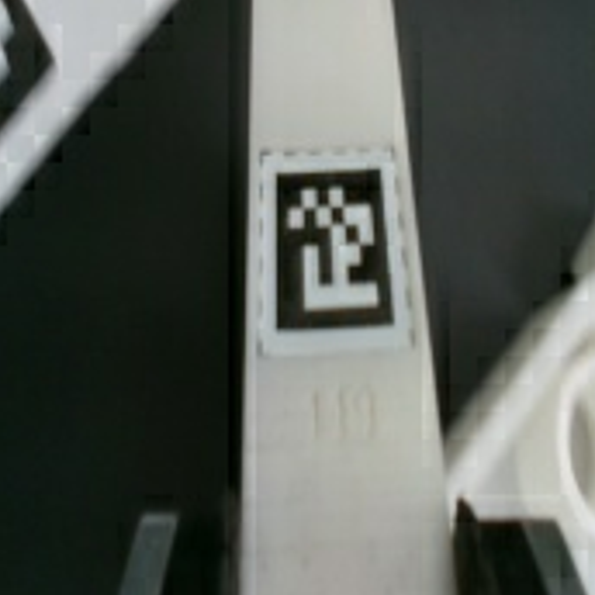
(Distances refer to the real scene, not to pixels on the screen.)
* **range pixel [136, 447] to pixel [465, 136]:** 5.1 in
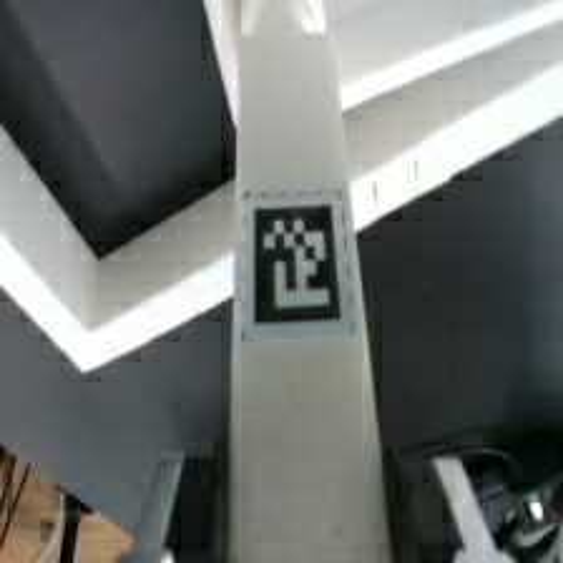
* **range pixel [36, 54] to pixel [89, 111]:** 1.0 in
